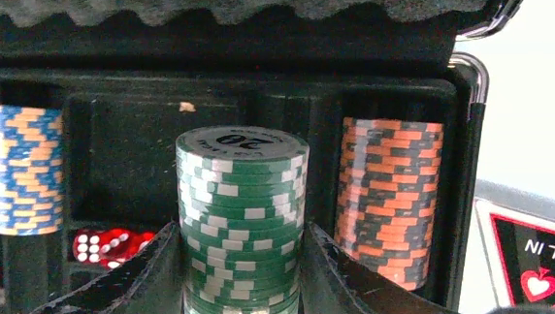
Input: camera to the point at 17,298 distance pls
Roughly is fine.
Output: That's 24 centimeters.
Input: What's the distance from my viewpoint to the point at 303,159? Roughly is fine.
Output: The camera is 12 centimeters from the point at 303,159.
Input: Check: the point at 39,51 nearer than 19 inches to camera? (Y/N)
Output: Y.
